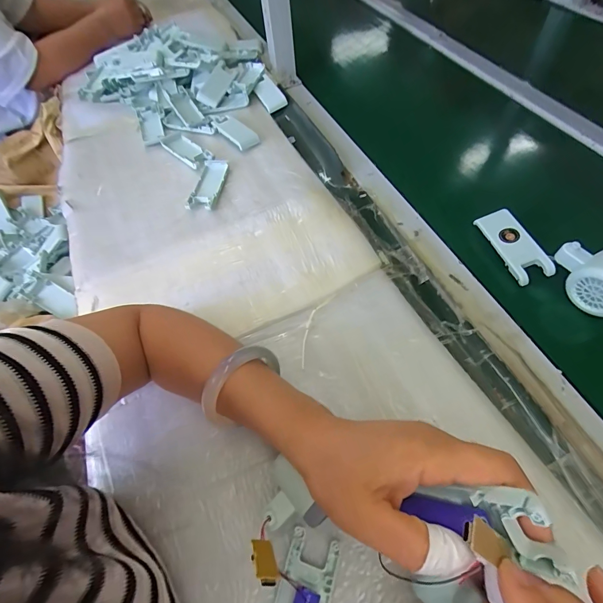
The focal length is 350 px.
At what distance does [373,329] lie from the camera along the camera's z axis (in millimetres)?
370

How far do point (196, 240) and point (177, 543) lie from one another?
334 millimetres

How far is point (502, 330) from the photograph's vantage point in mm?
363

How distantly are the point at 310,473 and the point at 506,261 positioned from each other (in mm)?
340

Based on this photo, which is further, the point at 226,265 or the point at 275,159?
the point at 275,159

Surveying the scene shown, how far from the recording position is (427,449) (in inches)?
7.01

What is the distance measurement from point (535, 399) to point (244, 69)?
0.749 metres

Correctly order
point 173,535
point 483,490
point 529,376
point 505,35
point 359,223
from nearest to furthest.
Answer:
point 483,490
point 173,535
point 529,376
point 359,223
point 505,35

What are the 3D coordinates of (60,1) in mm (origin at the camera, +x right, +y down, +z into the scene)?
(-702, -876, 1012)

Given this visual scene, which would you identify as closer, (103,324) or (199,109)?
(103,324)

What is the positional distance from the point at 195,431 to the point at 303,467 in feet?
0.512

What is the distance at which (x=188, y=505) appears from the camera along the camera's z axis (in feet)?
0.992

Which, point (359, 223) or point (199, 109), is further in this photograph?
point (199, 109)

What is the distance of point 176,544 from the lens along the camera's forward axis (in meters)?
0.287

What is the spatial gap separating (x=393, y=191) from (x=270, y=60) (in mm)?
442

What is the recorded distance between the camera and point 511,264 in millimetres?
400

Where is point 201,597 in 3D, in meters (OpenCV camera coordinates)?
(-0.077, 0.226, 0.265)

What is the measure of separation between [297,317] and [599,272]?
1.001 ft

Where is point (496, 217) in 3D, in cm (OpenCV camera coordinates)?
(24.1, -10.4, 43.0)

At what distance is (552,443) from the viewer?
11.81 inches

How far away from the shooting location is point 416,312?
1.246ft

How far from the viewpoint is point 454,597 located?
0.200m

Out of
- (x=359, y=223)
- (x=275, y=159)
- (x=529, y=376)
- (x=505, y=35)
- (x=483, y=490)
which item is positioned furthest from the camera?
(x=505, y=35)
